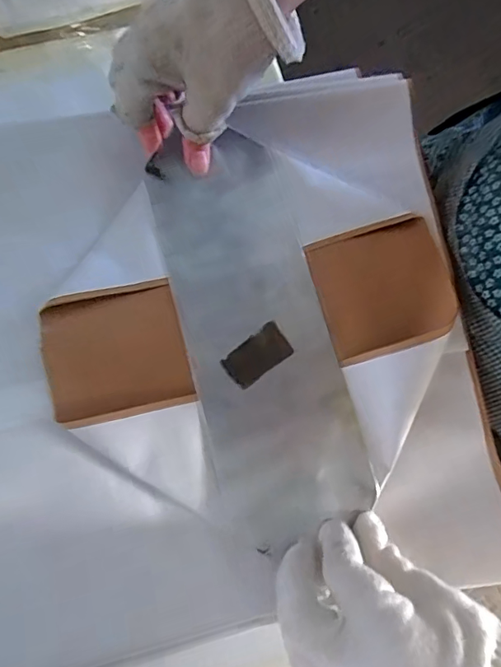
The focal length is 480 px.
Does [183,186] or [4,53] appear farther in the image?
[4,53]

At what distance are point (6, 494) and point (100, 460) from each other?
6.1 cm

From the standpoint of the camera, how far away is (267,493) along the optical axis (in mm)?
301

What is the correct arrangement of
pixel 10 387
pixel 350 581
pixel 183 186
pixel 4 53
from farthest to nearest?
pixel 4 53, pixel 183 186, pixel 10 387, pixel 350 581

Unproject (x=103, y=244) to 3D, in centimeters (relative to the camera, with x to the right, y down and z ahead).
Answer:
(-10.3, -6.2, 33.8)

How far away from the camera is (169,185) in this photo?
34.5 centimetres

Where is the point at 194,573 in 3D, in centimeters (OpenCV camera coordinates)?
(-3.4, 14.4, 28.8)

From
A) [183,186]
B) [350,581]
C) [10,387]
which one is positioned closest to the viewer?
[350,581]

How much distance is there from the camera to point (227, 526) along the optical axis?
29.4cm

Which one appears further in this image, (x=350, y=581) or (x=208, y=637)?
(x=208, y=637)

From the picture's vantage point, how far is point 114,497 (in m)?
0.296

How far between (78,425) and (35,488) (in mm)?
48

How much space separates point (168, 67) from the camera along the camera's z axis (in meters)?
0.301

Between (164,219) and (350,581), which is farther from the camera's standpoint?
(164,219)

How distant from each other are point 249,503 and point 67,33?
1.340ft

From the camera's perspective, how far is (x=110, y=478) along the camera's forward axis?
29.6 centimetres

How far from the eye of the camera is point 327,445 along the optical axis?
0.313 meters

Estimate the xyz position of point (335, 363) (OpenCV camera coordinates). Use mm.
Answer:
(58, 20, 325)

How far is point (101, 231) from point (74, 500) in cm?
18.0

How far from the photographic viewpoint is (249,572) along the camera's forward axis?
28.7cm

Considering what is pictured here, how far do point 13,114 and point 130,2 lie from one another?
154 millimetres

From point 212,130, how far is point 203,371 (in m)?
0.166

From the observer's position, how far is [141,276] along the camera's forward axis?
0.330m
